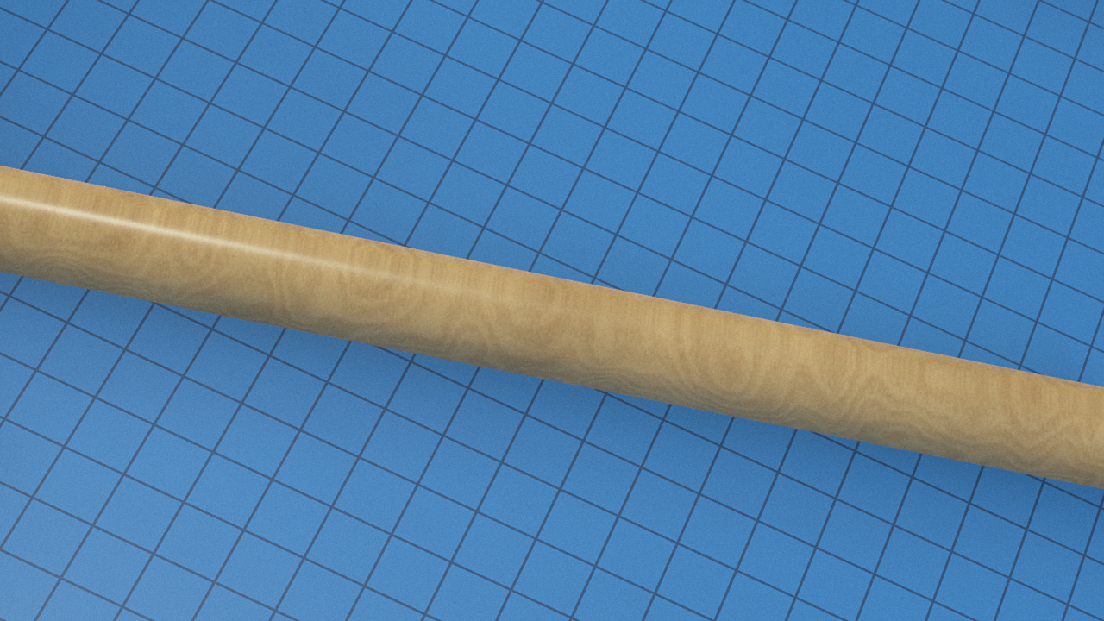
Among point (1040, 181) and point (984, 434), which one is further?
point (1040, 181)

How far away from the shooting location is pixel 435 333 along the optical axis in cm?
65.8

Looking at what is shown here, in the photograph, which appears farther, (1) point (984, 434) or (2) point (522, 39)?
(2) point (522, 39)

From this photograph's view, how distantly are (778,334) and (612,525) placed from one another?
0.061 m

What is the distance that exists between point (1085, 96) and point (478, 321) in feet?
0.677

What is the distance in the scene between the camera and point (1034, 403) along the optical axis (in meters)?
0.671

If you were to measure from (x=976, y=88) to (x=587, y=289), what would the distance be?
15.3 centimetres

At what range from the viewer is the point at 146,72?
70.7cm

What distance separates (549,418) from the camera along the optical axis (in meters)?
0.672

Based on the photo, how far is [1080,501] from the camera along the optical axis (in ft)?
2.262

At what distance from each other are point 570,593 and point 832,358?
86 mm

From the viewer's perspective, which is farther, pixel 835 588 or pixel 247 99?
pixel 247 99

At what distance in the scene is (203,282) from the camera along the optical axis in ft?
2.136

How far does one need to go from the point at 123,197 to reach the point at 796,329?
16.4 cm

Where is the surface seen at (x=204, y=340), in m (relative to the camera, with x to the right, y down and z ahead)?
(-0.083, 0.007, 0.665)

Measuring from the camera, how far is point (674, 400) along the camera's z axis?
67.0cm

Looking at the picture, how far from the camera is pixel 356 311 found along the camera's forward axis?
65.5 cm

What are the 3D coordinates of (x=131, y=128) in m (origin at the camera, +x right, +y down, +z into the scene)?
(-0.105, -0.045, 0.696)

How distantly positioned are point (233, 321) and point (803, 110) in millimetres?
171

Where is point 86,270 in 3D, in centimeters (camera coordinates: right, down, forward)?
(-10.9, -0.9, 65.0)

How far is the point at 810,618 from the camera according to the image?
2.150ft
